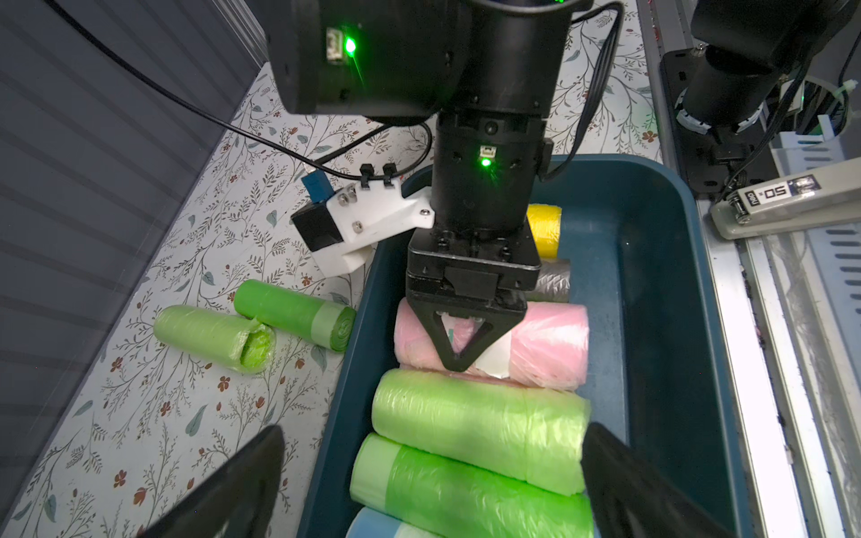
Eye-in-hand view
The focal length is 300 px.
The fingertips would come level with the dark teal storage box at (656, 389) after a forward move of 10cm.
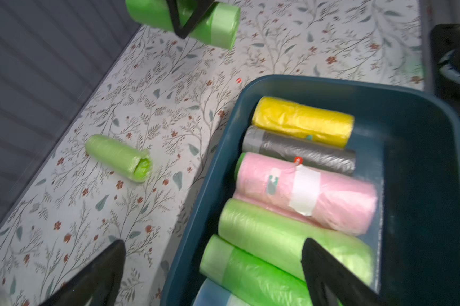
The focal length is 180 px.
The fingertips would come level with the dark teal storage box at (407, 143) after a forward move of 15cm.
